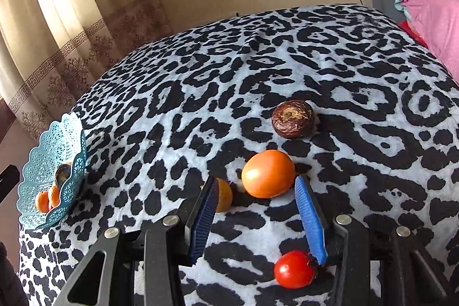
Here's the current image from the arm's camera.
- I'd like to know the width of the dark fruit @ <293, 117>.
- 4.0 centimetres
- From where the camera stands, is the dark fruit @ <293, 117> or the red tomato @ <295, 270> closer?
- the red tomato
